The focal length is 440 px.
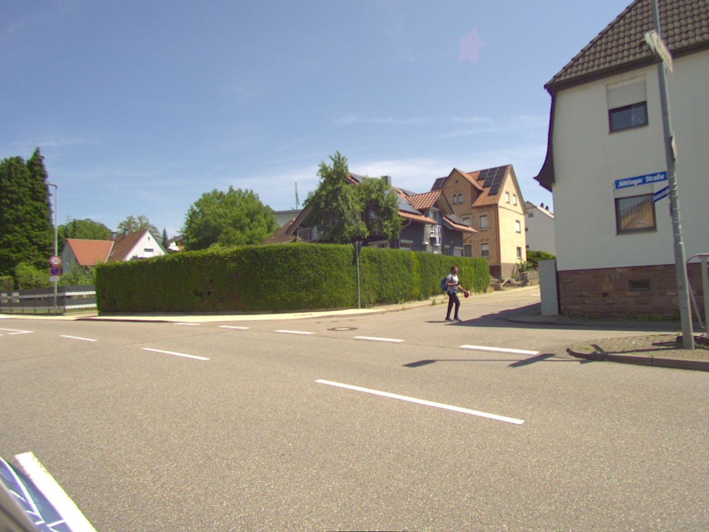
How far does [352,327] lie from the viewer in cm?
1326

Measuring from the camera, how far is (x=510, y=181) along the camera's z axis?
52109 millimetres

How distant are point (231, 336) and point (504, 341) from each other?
6.99 m

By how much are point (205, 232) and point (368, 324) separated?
56.4 meters

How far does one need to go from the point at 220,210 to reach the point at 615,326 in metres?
61.6

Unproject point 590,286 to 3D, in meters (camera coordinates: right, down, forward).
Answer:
(6.89, 0.57, 12.65)

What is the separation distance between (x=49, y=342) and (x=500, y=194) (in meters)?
44.7

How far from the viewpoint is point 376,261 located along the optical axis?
2247cm

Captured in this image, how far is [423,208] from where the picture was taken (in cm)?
3217

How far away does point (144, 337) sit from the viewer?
12339mm

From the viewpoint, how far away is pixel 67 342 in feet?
39.2

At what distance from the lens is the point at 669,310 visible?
1144 centimetres

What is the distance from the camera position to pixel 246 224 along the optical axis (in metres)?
66.5

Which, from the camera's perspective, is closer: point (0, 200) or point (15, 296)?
point (15, 296)

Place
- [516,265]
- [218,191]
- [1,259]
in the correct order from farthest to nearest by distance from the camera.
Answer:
[218,191]
[516,265]
[1,259]

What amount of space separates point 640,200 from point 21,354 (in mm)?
16152

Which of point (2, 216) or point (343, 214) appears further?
point (2, 216)

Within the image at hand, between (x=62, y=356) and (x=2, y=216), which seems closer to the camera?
(x=62, y=356)

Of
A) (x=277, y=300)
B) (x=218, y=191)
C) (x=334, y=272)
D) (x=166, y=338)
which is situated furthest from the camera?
(x=218, y=191)

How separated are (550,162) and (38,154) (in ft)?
153

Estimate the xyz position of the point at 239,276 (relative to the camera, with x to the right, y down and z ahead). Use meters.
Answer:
(-4.87, 0.43, 18.94)

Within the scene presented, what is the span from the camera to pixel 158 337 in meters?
12.3

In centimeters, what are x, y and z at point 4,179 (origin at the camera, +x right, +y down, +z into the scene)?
(-3130, -753, 4084)
